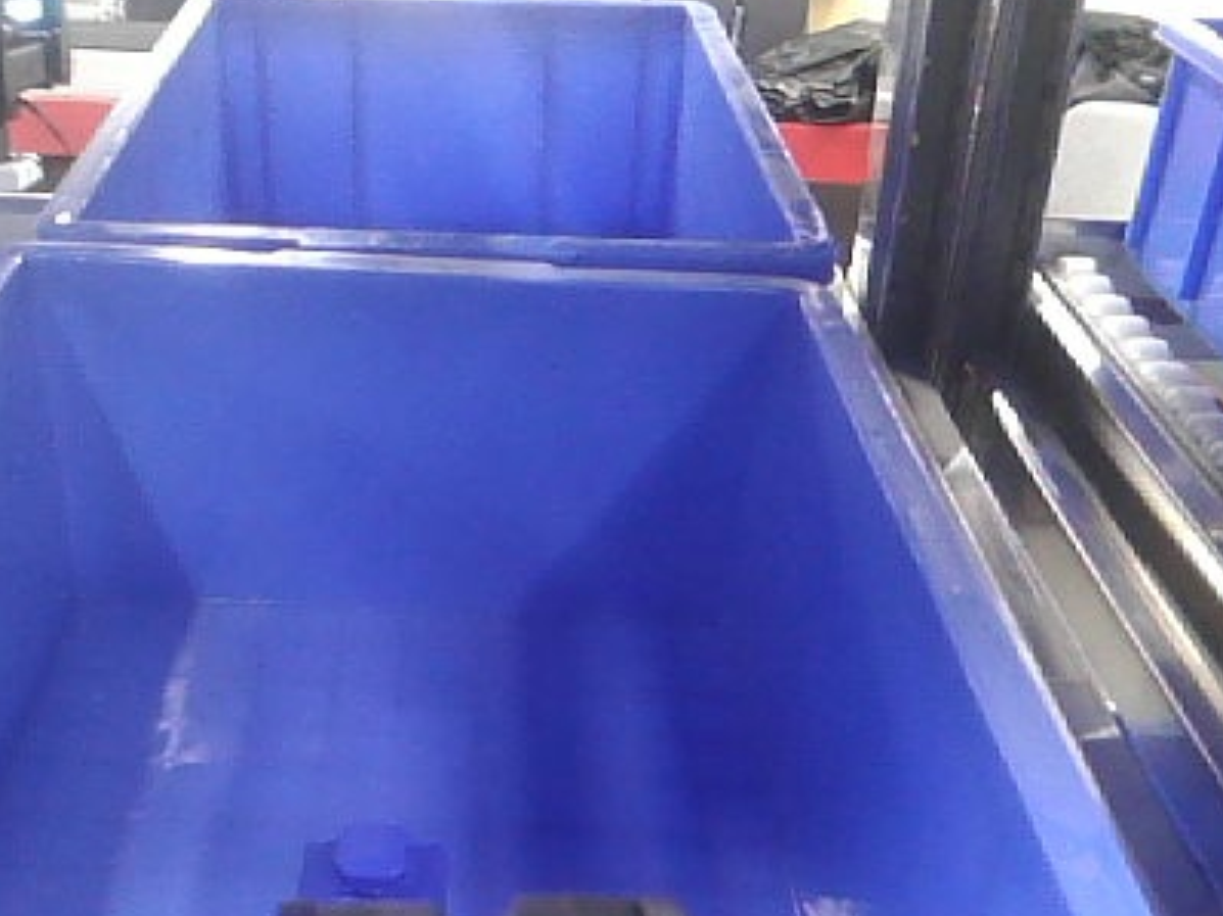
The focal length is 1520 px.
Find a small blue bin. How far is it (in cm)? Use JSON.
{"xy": [393, 124], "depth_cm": 100.2}
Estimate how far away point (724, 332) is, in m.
0.65
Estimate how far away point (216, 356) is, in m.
0.65
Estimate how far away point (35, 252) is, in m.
0.63
